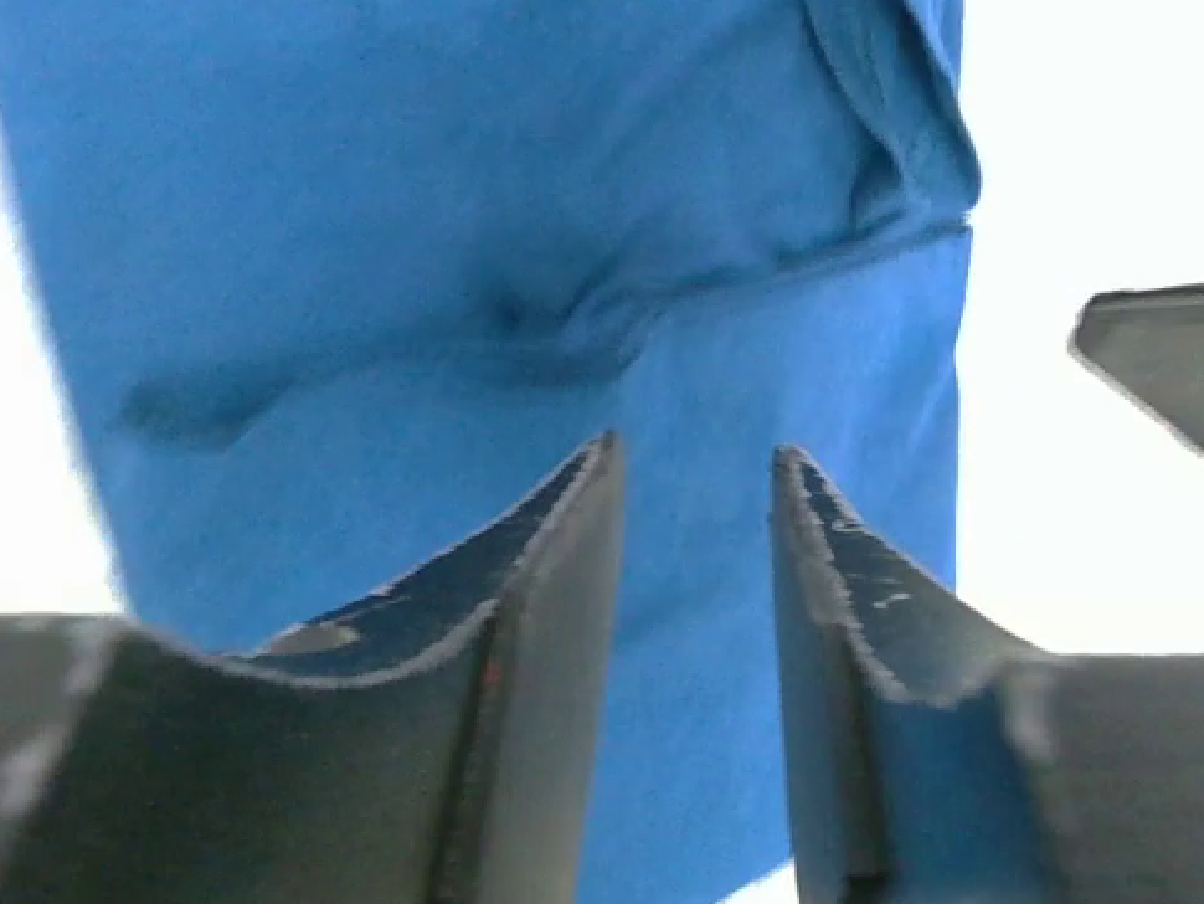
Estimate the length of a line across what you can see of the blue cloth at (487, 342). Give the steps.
Real size ≈ 23.5 cm
Endpoints: (55, 342), (952, 342)
Size in the image = 952 - 55 = 897 px
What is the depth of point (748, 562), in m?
0.288
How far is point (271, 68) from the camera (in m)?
0.184
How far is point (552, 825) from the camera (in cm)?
9.3
